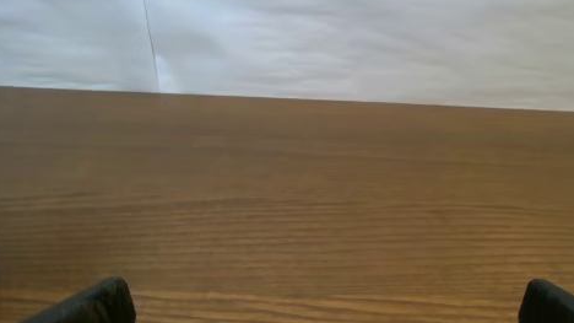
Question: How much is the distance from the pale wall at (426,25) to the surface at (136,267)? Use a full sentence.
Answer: The Euclidean distance from the pale wall at (426,25) to the surface at (136,267) measures 48.2 cm.

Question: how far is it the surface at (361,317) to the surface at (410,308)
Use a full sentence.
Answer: The surface at (361,317) and the surface at (410,308) sit about 4.0 cm from each other.

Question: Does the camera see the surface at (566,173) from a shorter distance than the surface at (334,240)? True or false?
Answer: false

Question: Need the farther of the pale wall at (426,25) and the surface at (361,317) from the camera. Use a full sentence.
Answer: Between the pale wall at (426,25) and the surface at (361,317), the object deeper in the scene is the pale wall at (426,25).

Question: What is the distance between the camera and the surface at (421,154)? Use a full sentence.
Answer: The surface at (421,154) sits 49.8 cm from the camera.

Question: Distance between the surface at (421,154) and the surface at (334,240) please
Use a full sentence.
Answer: Measured in 3D, the distance from the surface at (421,154) to the surface at (334,240) is 20.1 cm.

